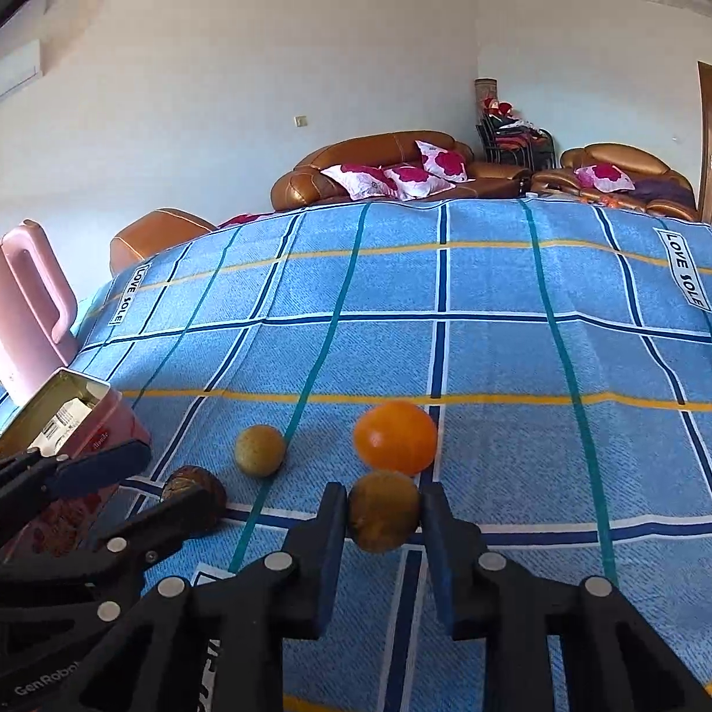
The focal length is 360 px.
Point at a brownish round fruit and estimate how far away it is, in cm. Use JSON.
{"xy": [384, 511], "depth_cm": 10.8}
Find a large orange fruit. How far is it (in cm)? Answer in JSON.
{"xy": [395, 437], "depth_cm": 15.1}
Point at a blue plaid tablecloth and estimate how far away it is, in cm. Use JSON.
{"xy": [493, 349], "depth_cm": 21.4}
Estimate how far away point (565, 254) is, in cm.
24.6
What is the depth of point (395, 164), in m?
2.336
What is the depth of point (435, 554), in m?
0.085
